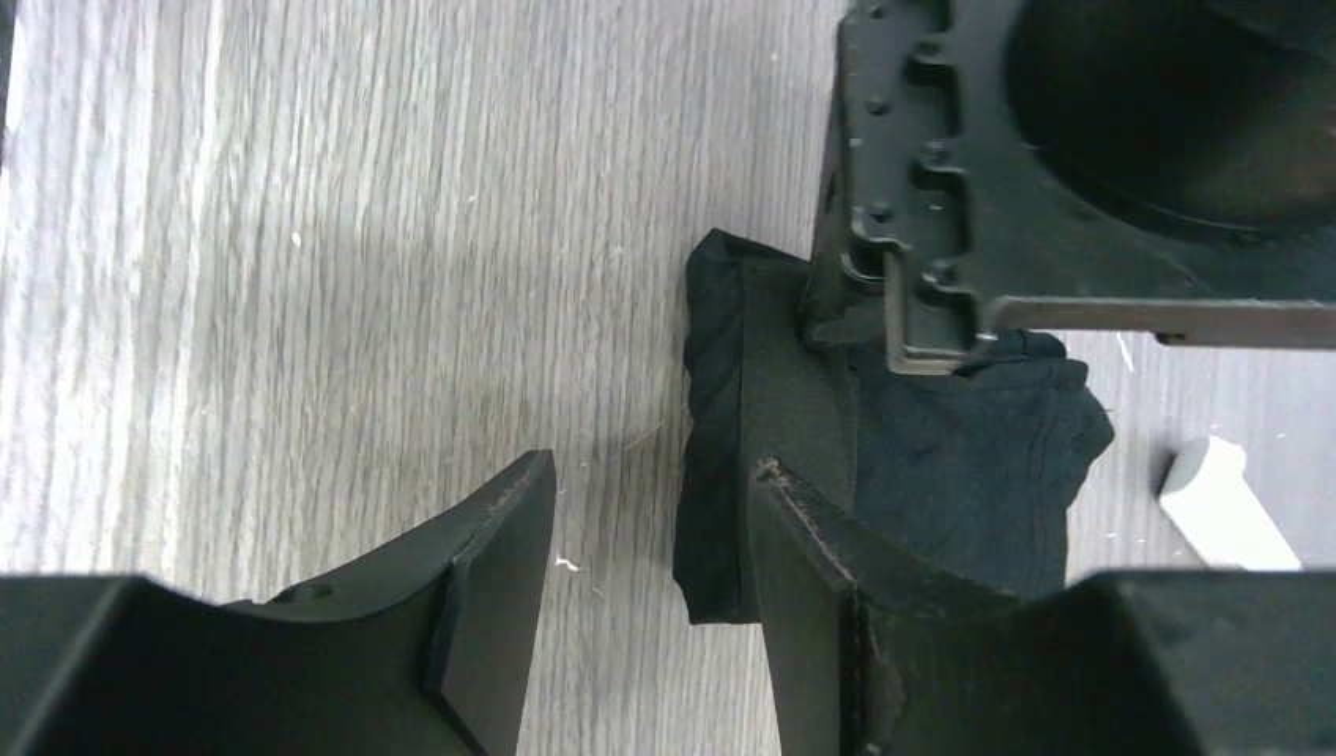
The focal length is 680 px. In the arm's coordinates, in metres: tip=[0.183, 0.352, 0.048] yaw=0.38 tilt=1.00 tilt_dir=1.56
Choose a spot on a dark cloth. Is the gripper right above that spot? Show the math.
Dark cloth: pixel (953, 455)
Where the gripper would land: (584, 458)
Error right in the image ≈ 0.120 m
Error up in the image ≈ -0.003 m
Image right, in the arm's axes = (cos(yaw), sin(yaw)) = (cos(0.38), sin(0.38)) = (0.929, 0.371)
Image up, in the arm's axes = (-sin(yaw), cos(yaw)) = (-0.371, 0.929)
Move = error right × image right + error up × image up = 0.120 × (0.929, 0.371) + (-0.003) × (-0.371, 0.929) = (0.113, 0.042) m
Target = tip + move = (0.183, 0.352) + (0.113, 0.042) = (0.296, 0.394) m
Length of the move = √(0.113² + 0.042²) = 0.121 m
Lined up (within 0.02 m)? 0.121 ≥ 0.02, so no
